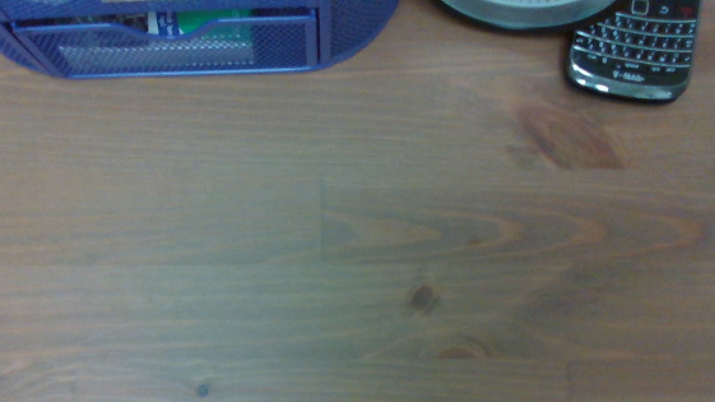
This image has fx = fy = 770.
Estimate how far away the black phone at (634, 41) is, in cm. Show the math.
Physical size ≈ 5.4 cm
Endpoints: (573, 33), (692, 50)
Size in pixels = √((692 - 573)² + (50 - 33)²) = 120 px
Distance from the camera = focal length × physical size / size in pixels = 770 × 5.4 / 120 = 34.6 cm
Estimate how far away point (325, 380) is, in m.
0.348
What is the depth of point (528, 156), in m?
0.357
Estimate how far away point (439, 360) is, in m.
0.348
